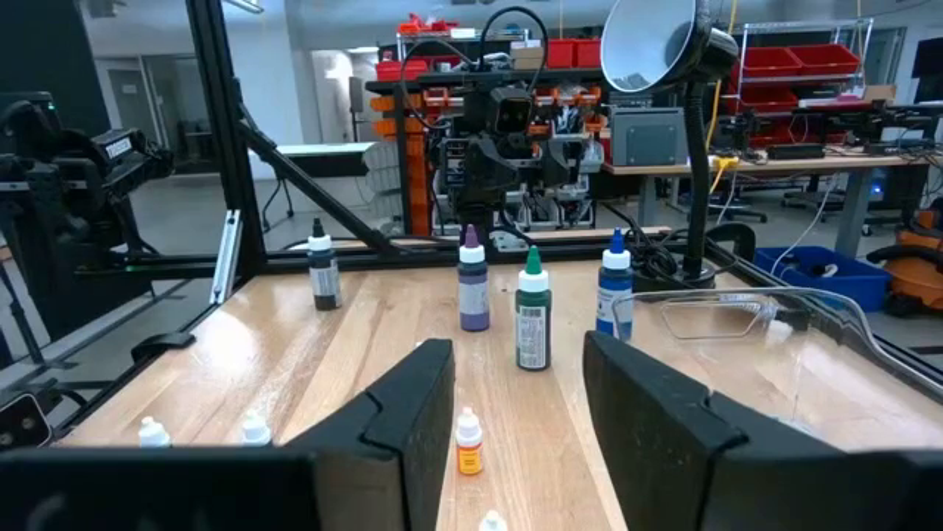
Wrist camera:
1. Suppose the tiny whitish food coloring bottle located at <469, 434> is dragged straight away from the blue-topped bottle located at <616, 257>. Which way does it move in the camera's view, right or left?
Left.
2. From which side of the photo should a sideways-moving cover start so that the tiny whitish food coloring bottle located at <469, 434> stays visible longer than the blue-topped bottle located at <616, 257>, right or left?
Right.
3. Cropping away the upper part of the picture bit by bit, which of the blue-topped bottle located at <616, 257> or the tiny whitish food coloring bottle located at <469, 434> is the last to remain?
The tiny whitish food coloring bottle.
4. Flicking between left and right images of a stereo camera here, which would appear to jump less: the blue-topped bottle located at <616, 257> or the tiny whitish food coloring bottle located at <469, 434>?
The blue-topped bottle.
5. For an observer way out past the tiny whitish food coloring bottle located at <469, 434> and the blue-topped bottle located at <616, 257>, facing the camera, which would be the background object, the blue-topped bottle located at <616, 257> or the tiny whitish food coloring bottle located at <469, 434>?
The tiny whitish food coloring bottle.
